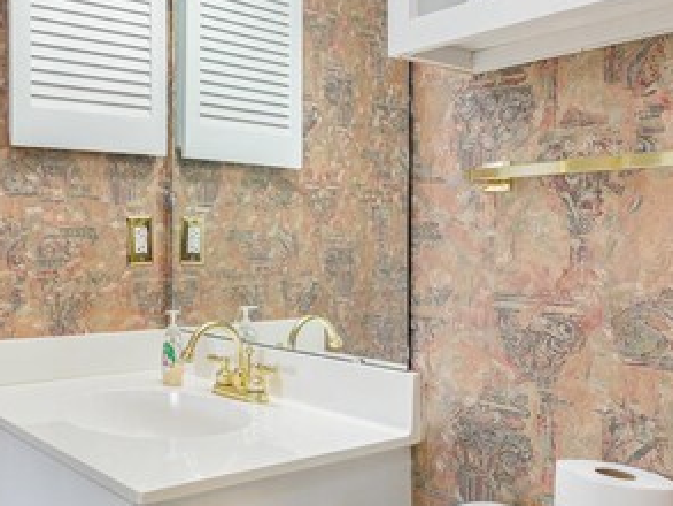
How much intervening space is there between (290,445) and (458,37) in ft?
2.14

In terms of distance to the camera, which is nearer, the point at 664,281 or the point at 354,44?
the point at 664,281

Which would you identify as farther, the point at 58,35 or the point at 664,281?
the point at 58,35

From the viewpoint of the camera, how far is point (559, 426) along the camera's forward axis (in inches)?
46.0

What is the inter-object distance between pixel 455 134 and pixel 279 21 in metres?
0.52

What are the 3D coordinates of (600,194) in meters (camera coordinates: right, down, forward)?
(0.36, -0.08, 1.12)

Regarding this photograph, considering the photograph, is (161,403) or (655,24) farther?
(161,403)

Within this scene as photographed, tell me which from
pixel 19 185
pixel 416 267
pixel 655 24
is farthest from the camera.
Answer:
pixel 19 185

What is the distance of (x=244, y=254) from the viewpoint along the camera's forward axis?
1697 mm

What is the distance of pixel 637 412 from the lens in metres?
1.09

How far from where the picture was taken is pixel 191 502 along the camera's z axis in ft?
3.26

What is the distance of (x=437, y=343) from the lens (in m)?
1.31

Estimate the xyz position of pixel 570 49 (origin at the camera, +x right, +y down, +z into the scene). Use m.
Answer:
(0.31, -0.28, 1.12)

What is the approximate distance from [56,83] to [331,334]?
2.73 feet

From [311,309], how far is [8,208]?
0.72 metres

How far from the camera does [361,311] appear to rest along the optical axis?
1407 mm

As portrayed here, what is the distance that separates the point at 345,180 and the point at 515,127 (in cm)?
34

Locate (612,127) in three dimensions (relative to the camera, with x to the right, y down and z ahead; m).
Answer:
(0.37, -0.17, 1.12)

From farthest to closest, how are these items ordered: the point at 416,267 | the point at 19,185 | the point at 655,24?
the point at 19,185, the point at 416,267, the point at 655,24

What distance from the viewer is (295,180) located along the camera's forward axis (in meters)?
1.57

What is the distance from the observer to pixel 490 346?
124cm

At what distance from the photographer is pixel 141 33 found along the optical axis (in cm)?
176

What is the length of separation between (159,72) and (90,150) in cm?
27
